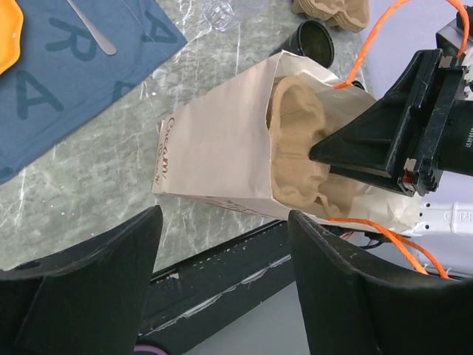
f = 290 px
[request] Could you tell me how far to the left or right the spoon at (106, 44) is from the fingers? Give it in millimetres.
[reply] 179 mm left
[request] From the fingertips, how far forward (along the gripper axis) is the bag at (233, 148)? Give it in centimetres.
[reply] about 8.8 cm
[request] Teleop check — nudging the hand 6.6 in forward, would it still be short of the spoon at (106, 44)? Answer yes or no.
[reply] yes
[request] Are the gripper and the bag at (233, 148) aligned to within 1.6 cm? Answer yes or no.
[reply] no
